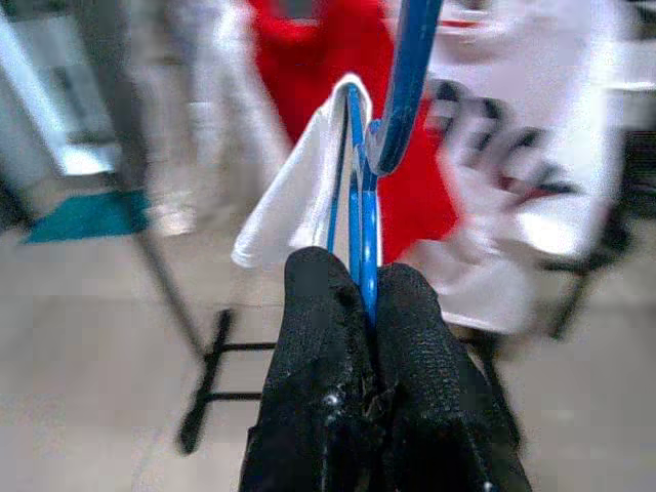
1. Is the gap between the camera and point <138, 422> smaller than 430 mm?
No.
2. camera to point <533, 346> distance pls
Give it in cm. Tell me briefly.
The camera is separated from point <533, 346> by 100.6 cm.
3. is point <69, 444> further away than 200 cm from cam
No.
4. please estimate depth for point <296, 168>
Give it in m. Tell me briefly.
Looking through the camera, point <296, 168> is about 0.220 m away.
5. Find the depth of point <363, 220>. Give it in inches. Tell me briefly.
In camera coordinates, point <363, 220> has a depth of 3.7 in.
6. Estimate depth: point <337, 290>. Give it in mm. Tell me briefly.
The camera sees point <337, 290> at a depth of 76 mm.
